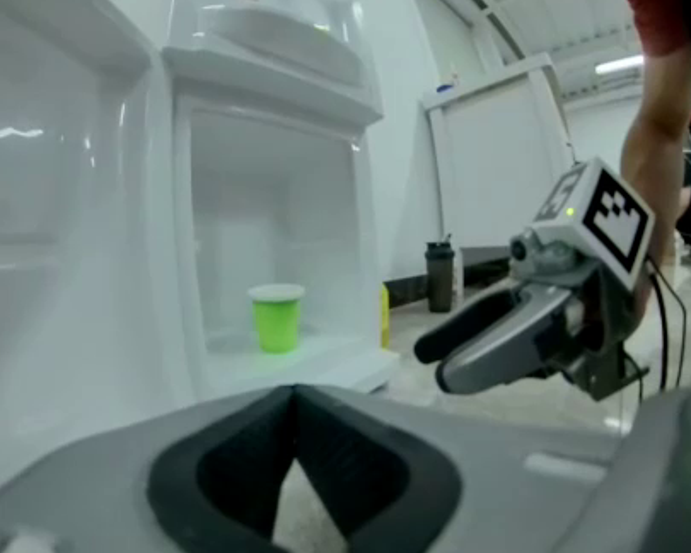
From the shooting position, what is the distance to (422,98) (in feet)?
3.365

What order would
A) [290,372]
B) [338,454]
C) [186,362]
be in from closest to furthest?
[338,454]
[186,362]
[290,372]

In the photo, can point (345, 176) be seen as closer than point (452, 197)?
Yes

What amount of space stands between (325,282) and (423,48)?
1458 millimetres

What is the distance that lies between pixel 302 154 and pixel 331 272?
19.3 cm

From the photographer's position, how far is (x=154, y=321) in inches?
6.23

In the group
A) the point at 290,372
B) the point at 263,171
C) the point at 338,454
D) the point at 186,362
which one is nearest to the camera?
the point at 338,454

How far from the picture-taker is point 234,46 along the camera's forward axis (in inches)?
7.20

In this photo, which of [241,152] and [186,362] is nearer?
[186,362]

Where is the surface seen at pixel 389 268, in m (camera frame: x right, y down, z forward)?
(0.147, -0.025, 0.864)

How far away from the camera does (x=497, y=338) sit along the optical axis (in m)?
0.146

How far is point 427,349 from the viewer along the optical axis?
232 mm

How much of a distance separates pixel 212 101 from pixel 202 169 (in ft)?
0.515

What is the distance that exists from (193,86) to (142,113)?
89 mm

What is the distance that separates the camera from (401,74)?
93.6 centimetres

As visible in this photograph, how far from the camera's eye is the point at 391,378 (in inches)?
15.81

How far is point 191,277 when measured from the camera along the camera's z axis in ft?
0.694

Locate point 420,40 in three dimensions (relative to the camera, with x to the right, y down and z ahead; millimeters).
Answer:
(472, -1233, 1081)

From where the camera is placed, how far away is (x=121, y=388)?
138 millimetres

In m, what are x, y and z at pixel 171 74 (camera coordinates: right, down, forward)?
(-0.157, -0.197, 0.167)

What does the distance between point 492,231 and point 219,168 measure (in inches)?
37.83

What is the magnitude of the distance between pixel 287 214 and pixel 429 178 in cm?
79.0

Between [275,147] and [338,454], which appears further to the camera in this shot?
[275,147]
